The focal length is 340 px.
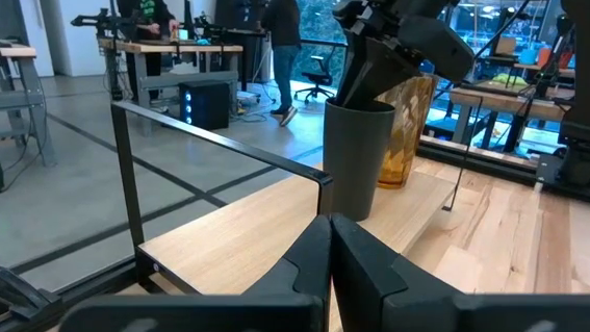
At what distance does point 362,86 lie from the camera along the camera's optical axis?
348 millimetres

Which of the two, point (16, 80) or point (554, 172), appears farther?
point (16, 80)

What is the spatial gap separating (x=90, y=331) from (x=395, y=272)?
0.05 m

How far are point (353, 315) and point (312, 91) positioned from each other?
497.7cm

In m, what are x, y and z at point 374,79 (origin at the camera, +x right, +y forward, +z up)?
(0.080, 0.340, 0.087)

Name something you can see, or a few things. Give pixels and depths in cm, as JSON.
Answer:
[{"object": "shelf board", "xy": [274, 224], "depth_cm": 36.4}]

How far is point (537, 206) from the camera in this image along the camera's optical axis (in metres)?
0.56

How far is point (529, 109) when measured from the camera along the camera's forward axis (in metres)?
1.56

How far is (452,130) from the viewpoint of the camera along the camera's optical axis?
2107mm

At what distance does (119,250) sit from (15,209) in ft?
2.75

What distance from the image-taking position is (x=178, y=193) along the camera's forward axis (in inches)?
90.85

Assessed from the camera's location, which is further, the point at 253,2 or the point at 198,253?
the point at 253,2

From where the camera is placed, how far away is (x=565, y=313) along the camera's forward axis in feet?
0.11

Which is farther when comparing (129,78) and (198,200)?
(129,78)

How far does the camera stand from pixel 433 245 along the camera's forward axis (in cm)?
43.5

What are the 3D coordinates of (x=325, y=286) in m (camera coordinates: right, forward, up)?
(0.006, 0.063, -0.023)

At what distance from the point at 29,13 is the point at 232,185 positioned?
4.13 metres

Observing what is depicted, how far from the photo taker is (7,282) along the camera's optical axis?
283 mm
